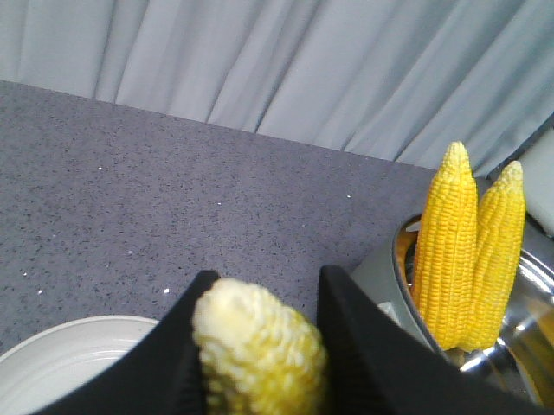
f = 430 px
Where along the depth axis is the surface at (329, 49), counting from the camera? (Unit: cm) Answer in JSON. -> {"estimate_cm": 61.8}
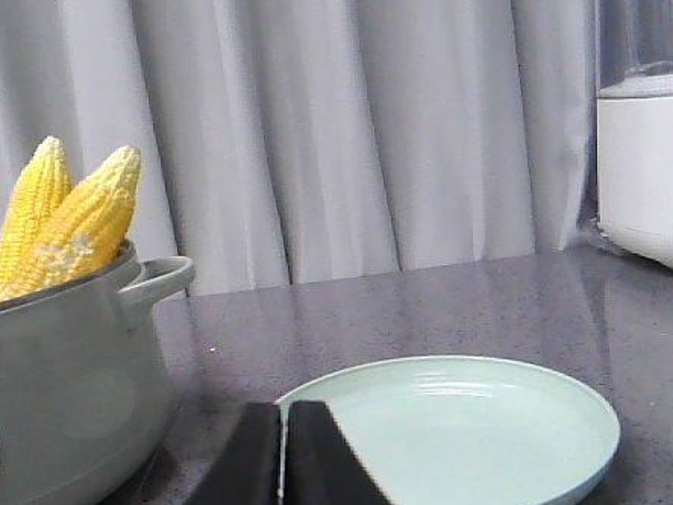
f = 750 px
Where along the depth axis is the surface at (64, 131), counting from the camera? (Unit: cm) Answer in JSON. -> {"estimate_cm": 84.9}
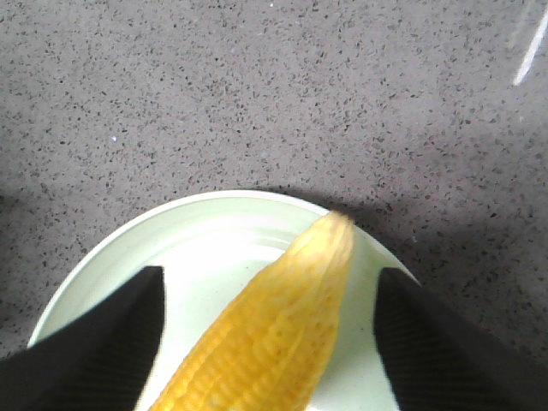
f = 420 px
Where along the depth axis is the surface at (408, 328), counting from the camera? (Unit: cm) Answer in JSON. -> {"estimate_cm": 8.6}
